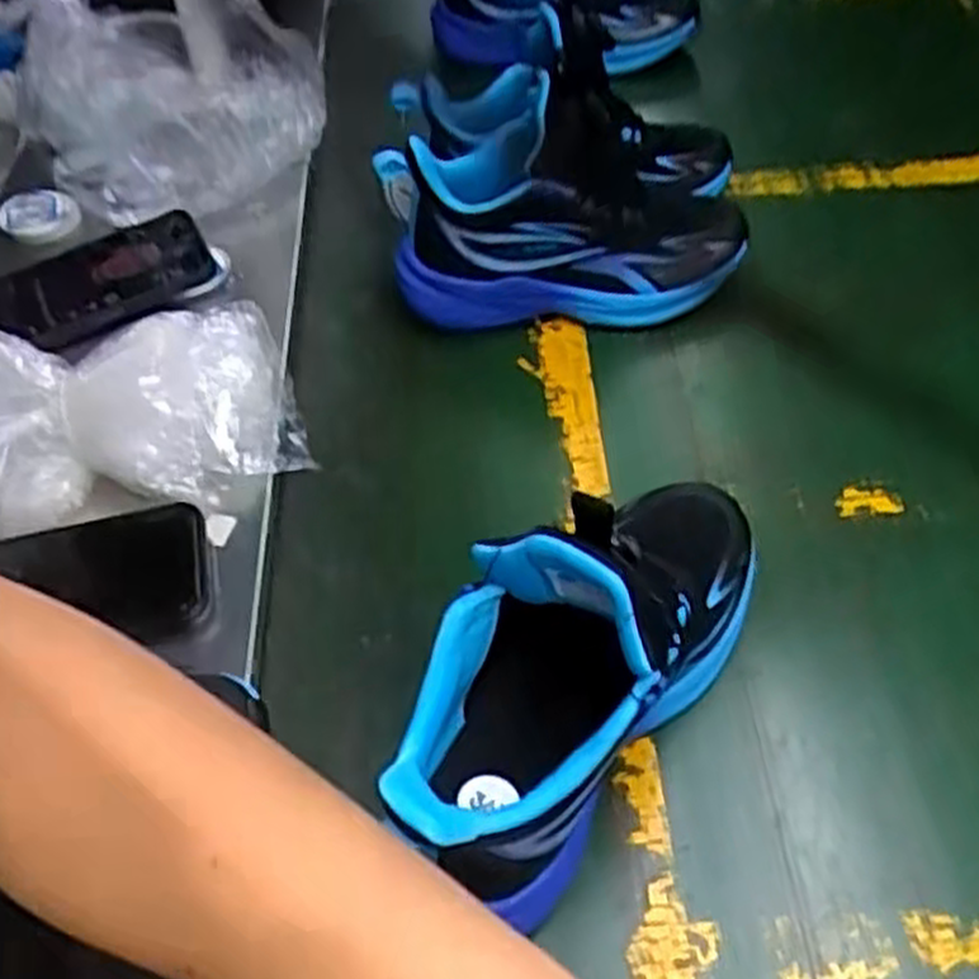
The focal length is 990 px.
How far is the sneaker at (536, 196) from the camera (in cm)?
63.6
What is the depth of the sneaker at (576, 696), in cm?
42.1
